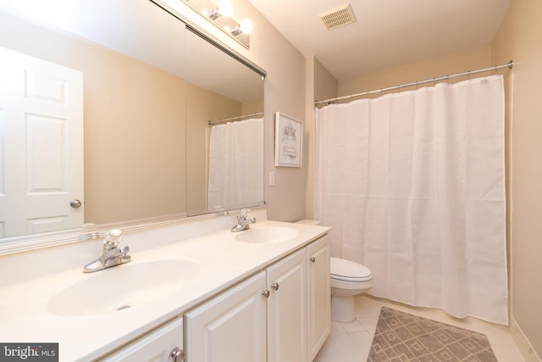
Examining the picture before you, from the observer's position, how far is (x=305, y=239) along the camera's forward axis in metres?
1.24

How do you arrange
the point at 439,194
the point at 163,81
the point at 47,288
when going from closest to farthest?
the point at 47,288, the point at 163,81, the point at 439,194

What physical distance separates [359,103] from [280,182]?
3.46ft

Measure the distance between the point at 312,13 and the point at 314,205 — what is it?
1637 millimetres

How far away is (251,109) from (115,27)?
91 centimetres

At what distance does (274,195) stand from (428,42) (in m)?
2.00

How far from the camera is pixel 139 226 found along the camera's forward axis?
1.01 metres

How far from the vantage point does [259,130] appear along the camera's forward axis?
1.78 m

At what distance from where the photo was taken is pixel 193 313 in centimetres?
63

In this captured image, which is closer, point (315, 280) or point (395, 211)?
point (315, 280)

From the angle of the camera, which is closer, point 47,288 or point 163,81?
point 47,288

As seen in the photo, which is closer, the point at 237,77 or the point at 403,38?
the point at 237,77

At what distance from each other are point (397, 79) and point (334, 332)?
262 cm

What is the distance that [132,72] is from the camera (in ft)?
3.37

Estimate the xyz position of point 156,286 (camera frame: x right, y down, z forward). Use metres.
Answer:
(-0.44, 0.40, 0.89)

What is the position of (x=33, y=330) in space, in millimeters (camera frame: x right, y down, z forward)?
(-503, 315, 488)

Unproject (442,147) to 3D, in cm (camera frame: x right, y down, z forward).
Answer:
(133, -26, 179)

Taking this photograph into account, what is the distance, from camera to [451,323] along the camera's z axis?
5.87ft

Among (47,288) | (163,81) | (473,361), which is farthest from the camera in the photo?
(473,361)

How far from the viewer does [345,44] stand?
7.00 ft

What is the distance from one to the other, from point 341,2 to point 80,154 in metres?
1.86

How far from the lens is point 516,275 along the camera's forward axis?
1542 mm

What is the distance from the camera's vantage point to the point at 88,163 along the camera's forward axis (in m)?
0.89
